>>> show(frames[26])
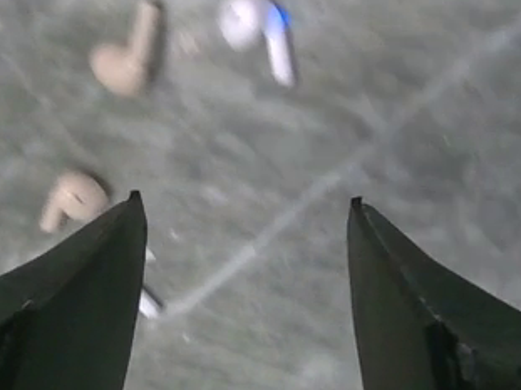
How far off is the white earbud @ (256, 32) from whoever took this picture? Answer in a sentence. The distance between the lens and the white earbud @ (256, 32) is 20.1 centimetres.
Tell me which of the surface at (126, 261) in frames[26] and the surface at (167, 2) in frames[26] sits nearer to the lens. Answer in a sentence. Between the surface at (126, 261) in frames[26] and the surface at (167, 2) in frames[26], the lens is nearest to the surface at (126, 261) in frames[26].
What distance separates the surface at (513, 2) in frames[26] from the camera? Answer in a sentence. The distance from the camera to the surface at (513, 2) in frames[26] is 18.8 centimetres.
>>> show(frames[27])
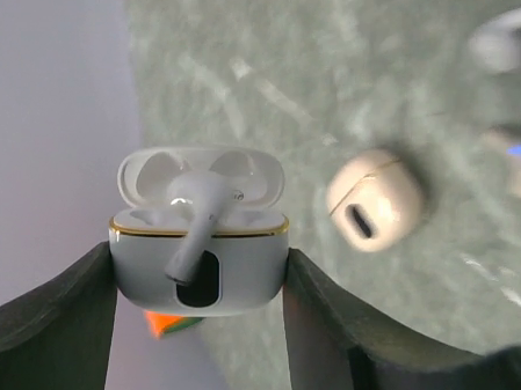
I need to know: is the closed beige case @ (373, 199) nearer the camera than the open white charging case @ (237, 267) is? no
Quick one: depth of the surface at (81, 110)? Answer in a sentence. Relative to the camera, the surface at (81, 110) sits at a depth of 64.3 centimetres.
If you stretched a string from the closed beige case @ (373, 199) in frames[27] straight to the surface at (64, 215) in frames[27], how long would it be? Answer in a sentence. The 3D distance between the closed beige case @ (373, 199) in frames[27] and the surface at (64, 215) in frames[27] comes to 64.1 centimetres.
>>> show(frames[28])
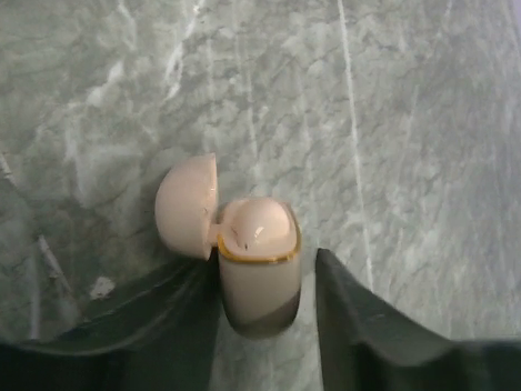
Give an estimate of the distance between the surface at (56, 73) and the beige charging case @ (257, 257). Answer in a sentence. The vector from the surface at (56, 73) to the beige charging case @ (257, 257) has a length of 7.7 centimetres.
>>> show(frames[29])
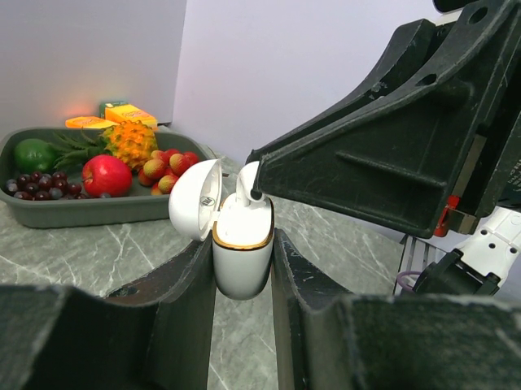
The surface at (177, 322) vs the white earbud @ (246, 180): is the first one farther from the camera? no
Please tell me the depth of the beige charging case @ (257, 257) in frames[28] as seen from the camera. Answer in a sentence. The depth of the beige charging case @ (257, 257) in frames[28] is 11.9 centimetres.
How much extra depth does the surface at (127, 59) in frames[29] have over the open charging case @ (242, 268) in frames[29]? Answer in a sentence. The range offset of the surface at (127, 59) in frames[29] beyond the open charging case @ (242, 268) in frames[29] is 63.3 centimetres.
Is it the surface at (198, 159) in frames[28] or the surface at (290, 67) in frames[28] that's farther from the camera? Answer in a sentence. Of the surface at (198, 159) in frames[28] and the surface at (290, 67) in frames[28], the one farther from the camera is the surface at (290, 67) in frames[28].
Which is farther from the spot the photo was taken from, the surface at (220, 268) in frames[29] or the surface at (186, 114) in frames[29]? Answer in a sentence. Of the surface at (220, 268) in frames[29] and the surface at (186, 114) in frames[29], the camera is farther from the surface at (186, 114) in frames[29].
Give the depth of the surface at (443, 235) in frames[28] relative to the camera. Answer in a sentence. The distance from the camera to the surface at (443, 235) in frames[28] is 29.1 centimetres.
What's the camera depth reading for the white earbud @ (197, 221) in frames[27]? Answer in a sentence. In camera coordinates, the white earbud @ (197, 221) in frames[27] has a depth of 13.0 centimetres.
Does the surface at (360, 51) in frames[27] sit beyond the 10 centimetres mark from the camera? yes
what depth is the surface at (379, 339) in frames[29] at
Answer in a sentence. The distance between the camera and the surface at (379, 339) in frames[29] comes out to 3.1 centimetres.
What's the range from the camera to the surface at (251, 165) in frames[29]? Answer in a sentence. In camera coordinates, the surface at (251, 165) in frames[29] has a depth of 13.5 centimetres.
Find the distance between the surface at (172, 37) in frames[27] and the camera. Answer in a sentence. The camera is separated from the surface at (172, 37) in frames[27] by 43.1 centimetres.
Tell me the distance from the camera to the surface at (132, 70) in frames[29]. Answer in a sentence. Along the camera's viewing axis, the surface at (132, 70) in frames[29] is 77.2 centimetres out.
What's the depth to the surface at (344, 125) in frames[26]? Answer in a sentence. The camera is separated from the surface at (344, 125) in frames[26] by 21.4 centimetres.
